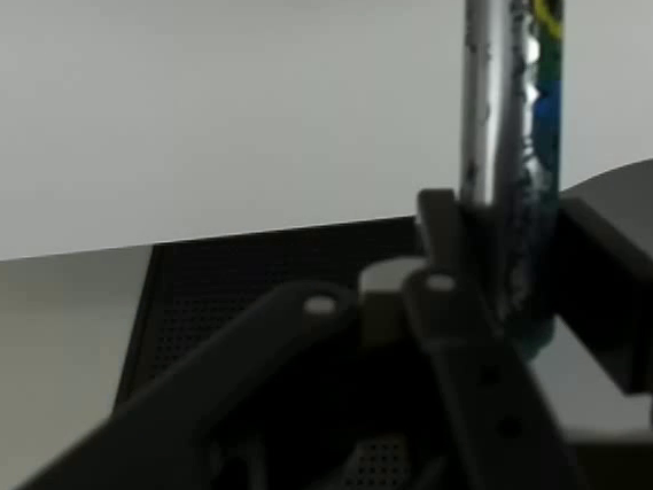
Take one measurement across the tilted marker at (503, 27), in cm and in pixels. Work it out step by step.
Real size ≈ 1.8 cm
Edge pixels: (464, 26), (563, 29)
Size in pixels = sqrt((563 - 464)^2 + (29 - 26)^2) = 99 px
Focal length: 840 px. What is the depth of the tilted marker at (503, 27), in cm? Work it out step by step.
Distance from the camera = focal length * real size / size in pixels = 840 * 1.8 / 99 = 15.3 cm
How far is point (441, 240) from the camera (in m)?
0.147
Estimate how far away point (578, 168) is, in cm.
47.1
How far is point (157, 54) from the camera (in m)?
0.421
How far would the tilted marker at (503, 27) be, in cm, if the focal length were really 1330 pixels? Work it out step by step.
Distance from the camera = focal length * real size / size in pixels = 1330 * 1.8 / 99 = 24.2 cm
